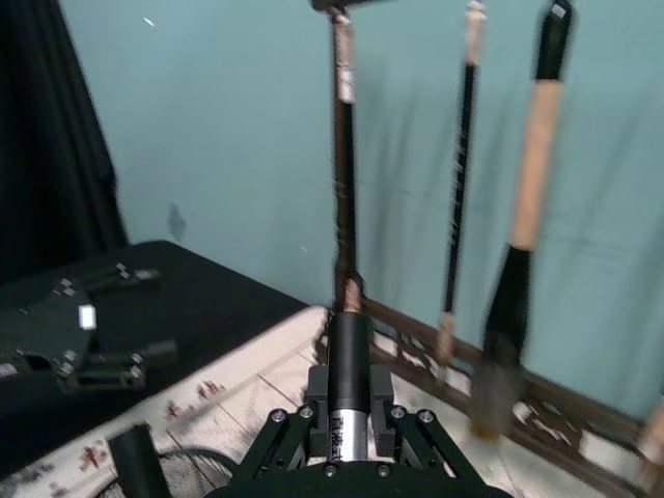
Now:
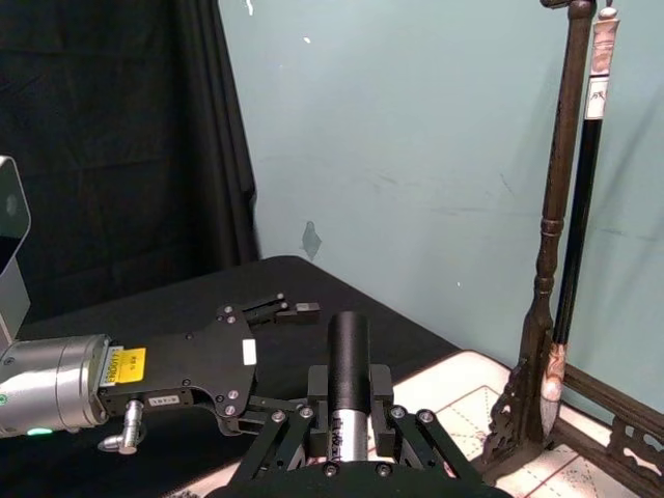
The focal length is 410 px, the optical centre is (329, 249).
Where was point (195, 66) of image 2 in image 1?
[28, 42]
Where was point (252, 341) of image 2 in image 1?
[89, 307]
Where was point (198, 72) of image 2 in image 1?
[32, 48]
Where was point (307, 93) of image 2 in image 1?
[155, 76]
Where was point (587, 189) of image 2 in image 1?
[351, 155]
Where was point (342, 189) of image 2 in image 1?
[199, 170]
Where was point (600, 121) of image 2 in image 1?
[350, 103]
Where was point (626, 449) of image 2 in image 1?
[405, 354]
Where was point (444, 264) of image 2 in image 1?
[291, 232]
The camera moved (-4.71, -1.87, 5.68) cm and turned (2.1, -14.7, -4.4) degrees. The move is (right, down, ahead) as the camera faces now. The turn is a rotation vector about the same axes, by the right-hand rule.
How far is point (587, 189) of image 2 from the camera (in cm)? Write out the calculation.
In image 1: (351, 155)
Lens distortion: small
With the camera's turn undone = (351, 155) rotated by (-2.1, 14.7, 4.4) degrees = (467, 173)
Disparity in x = 467 − 587 = -120 px
Pixels from centre = 467 − 329 = 138 px
Depth = (focal length × move right − pixels from centre × move ahead) ÷ disparity = (410 × (-4.71) − 138 × 5.68) ÷ (-120) = (-1931.1 − 783.84) ÷ (-120) = -2714.94 ÷ (-120) = 22.6 cm
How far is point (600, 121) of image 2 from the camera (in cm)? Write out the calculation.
In image 1: (350, 103)
Lens distortion: small
With the camera's turn undone = (350, 103) rotated by (-2.1, 14.7, 4.4) degrees = (470, 119)
Disparity in x = 470 − 600 = -130 px
Pixels from centre = 470 − 329 = 141 px
Depth = (focal length × move right − pixels from centre × move ahead) ÷ disparity = (410 × (-4.71) − 141 × 5.68) ÷ (-130) = (-1931.1 − 800.88) ÷ (-130) = -2731.98 ÷ (-130) = 21.0 cm
